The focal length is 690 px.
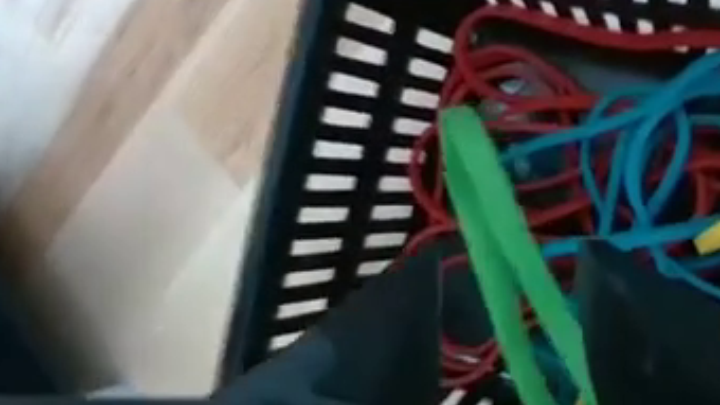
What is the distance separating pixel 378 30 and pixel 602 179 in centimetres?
5.6

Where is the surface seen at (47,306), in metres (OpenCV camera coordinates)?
(-0.105, 0.035, 0.251)

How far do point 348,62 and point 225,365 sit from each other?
0.065 m

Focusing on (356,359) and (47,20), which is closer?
(356,359)

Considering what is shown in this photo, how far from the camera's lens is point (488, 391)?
0.526 ft

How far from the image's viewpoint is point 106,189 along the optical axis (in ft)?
0.768

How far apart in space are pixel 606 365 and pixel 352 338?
0.036 meters

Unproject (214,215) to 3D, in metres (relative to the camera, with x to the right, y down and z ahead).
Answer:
(-0.042, 0.003, 0.213)

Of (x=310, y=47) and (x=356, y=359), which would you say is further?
(x=310, y=47)

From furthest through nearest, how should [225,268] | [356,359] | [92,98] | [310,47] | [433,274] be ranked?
[92,98]
[225,268]
[310,47]
[433,274]
[356,359]

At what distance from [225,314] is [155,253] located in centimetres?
3.2

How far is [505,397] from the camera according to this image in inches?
6.27

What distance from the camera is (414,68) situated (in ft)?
0.498

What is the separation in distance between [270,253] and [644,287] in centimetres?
7.6

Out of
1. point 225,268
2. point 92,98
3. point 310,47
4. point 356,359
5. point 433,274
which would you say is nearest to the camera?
point 356,359

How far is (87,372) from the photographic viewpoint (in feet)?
0.796

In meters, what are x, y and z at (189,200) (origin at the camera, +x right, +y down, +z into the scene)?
(-0.051, -0.001, 0.217)

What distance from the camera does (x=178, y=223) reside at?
0.220 meters

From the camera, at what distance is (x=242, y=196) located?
0.207m

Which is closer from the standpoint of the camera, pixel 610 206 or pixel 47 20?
pixel 610 206

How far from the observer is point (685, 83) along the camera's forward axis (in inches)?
4.64

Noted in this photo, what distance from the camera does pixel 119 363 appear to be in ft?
0.773

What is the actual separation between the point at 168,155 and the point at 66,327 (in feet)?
0.238
